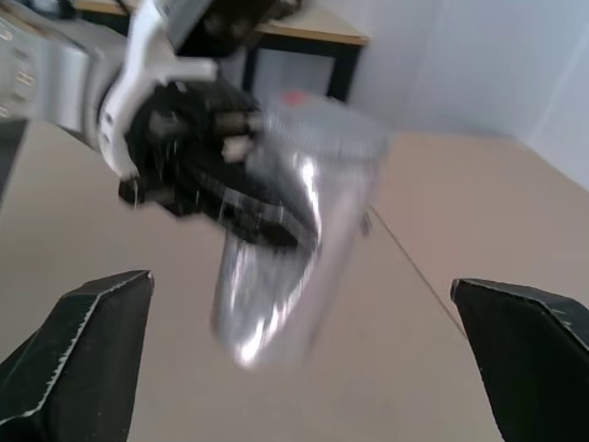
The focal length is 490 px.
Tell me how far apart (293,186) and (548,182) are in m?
0.725

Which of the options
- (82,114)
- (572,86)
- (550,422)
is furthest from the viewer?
(572,86)

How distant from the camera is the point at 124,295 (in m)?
0.084

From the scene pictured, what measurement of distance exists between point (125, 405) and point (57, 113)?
0.217m

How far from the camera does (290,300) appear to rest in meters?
0.209

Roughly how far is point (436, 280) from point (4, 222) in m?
0.407

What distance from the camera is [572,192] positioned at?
2.559 ft

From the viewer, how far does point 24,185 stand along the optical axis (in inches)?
18.48

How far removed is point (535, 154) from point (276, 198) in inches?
31.97

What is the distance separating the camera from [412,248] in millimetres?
532

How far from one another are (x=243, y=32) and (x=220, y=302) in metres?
0.124

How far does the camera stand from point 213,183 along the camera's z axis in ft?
0.651

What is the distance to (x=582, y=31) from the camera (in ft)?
2.662

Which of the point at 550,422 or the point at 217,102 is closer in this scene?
the point at 550,422

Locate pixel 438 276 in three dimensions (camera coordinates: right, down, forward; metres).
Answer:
(0.144, 0.056, 0.498)

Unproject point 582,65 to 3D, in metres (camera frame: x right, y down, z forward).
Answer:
(0.457, -0.248, 0.810)

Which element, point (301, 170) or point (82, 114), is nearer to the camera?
point (301, 170)

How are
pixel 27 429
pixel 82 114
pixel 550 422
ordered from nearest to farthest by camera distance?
pixel 27 429
pixel 550 422
pixel 82 114

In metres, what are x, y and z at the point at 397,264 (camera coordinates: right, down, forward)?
(0.104, 0.044, 0.500)

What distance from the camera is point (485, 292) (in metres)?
0.090

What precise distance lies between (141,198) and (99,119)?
1.95 inches

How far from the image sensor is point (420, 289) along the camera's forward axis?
472 millimetres
